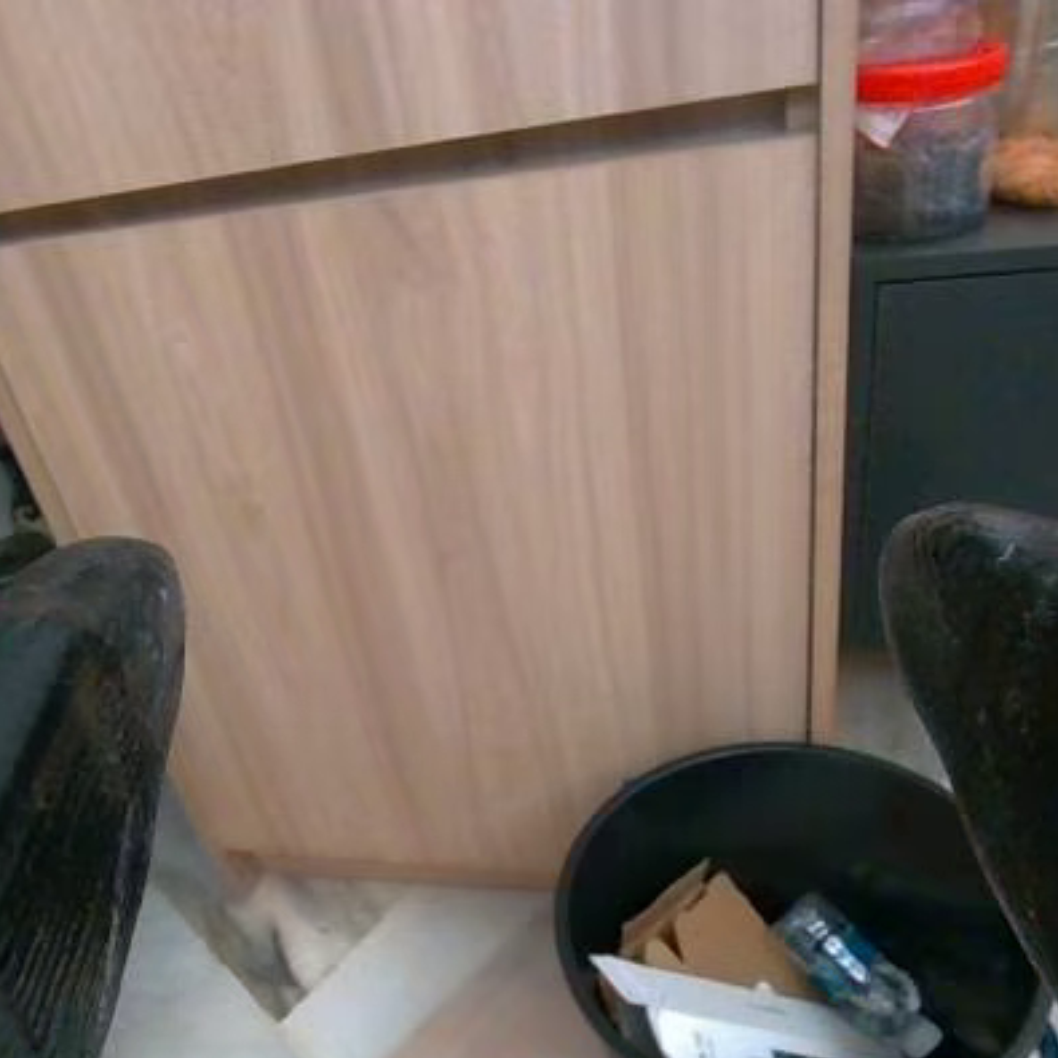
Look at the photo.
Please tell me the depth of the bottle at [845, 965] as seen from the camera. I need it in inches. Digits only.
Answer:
31
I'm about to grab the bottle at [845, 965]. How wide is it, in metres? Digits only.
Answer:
0.05
